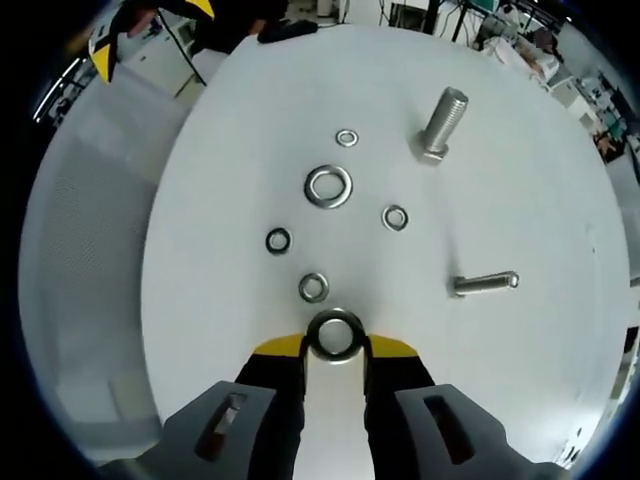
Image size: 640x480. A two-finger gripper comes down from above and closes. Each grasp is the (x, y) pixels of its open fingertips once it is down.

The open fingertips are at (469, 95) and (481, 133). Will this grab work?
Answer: No

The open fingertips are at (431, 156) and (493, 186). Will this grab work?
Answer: No

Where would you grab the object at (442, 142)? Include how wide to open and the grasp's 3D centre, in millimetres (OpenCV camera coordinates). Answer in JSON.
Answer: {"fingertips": [[418, 110], [465, 139]], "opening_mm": 41, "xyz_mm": [84, -88, 120]}

